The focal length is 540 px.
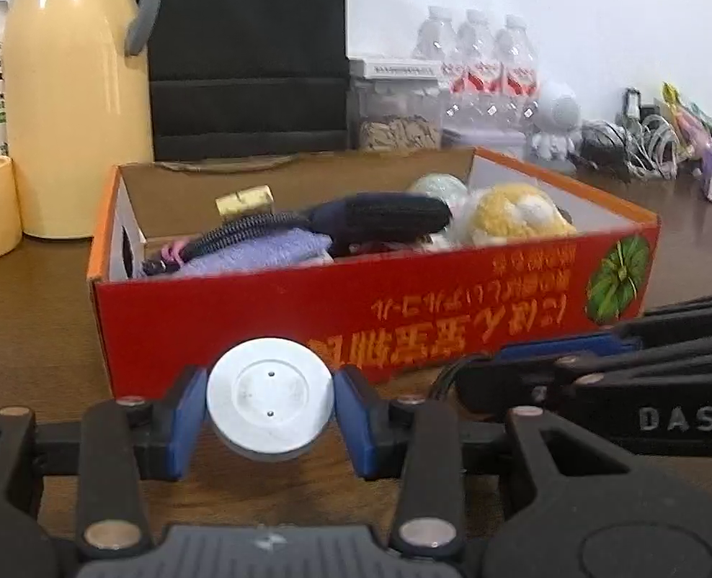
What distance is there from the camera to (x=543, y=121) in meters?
0.764

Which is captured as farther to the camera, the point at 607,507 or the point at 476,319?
the point at 476,319

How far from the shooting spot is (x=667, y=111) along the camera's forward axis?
844 mm

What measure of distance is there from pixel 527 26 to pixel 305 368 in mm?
779

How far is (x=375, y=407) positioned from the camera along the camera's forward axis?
115 mm

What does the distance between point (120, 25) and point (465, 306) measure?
0.358 metres

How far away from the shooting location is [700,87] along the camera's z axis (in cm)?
90.2

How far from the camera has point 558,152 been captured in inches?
31.23

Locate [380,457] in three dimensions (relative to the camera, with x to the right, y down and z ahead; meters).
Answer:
(0.005, 0.033, 0.103)

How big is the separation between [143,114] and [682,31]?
3.293 feet

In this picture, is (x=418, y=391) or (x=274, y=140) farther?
(x=274, y=140)

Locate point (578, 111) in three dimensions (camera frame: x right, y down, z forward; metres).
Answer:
(0.353, -0.264, 0.753)

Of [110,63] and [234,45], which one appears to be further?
[234,45]

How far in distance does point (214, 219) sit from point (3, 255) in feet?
0.623

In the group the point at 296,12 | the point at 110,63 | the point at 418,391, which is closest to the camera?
the point at 418,391

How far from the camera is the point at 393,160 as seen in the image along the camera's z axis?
0.467 m

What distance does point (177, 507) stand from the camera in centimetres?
18.5

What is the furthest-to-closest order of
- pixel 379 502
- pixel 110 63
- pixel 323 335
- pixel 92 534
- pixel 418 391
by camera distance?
pixel 110 63, pixel 418 391, pixel 323 335, pixel 379 502, pixel 92 534

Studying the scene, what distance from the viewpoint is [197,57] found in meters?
0.535

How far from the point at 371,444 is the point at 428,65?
547 mm

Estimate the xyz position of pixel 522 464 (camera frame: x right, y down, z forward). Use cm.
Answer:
(2.8, 2.9, 8.4)

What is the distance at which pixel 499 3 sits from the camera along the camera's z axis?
716mm

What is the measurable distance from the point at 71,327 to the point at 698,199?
806 mm
